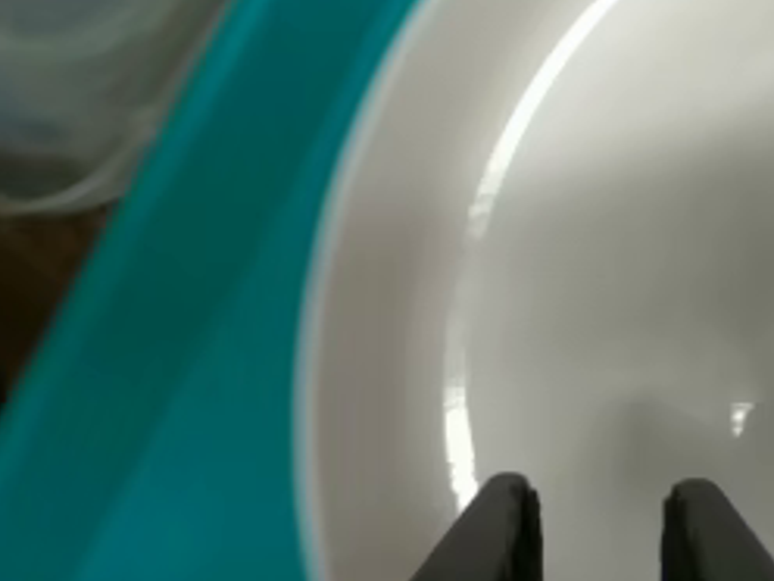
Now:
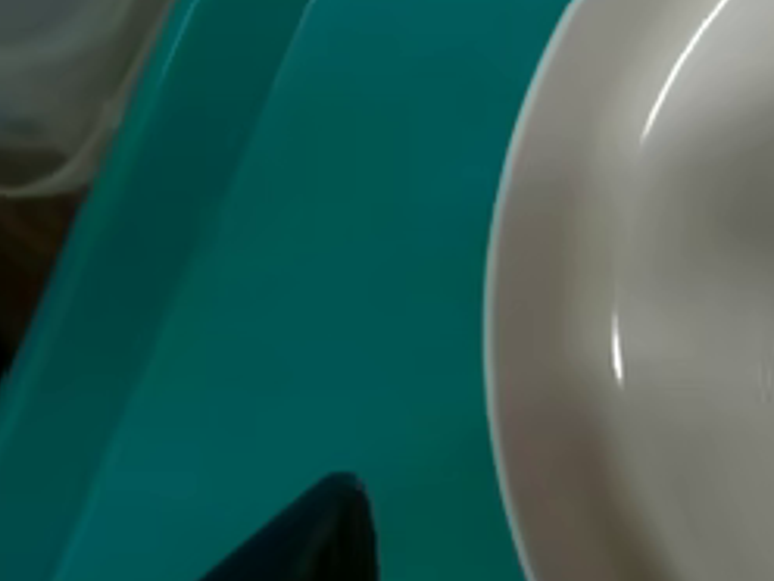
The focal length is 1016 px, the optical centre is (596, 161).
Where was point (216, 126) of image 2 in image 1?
[269, 150]
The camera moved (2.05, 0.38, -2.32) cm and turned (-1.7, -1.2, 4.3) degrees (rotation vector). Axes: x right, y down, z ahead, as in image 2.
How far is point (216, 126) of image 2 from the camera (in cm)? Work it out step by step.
Same point in image 1: (269, 150)
Lens distortion: small
With the camera's turn undone = (269, 150) rotated by (1.7, 1.2, -4.3) degrees = (291, 144)
Parallax in x = 291 - 216 = 75 px
Pixels from centre = 291 - 596 = -305 px
Depth = (focal length * move right - pixels from centre * move ahead) / parallax = (1016 * 2.05 - (-305) * (-2.32)) / 75 = (2082.8 - 707.6) / 75 = 1375.2 / 75 = 18.3 cm
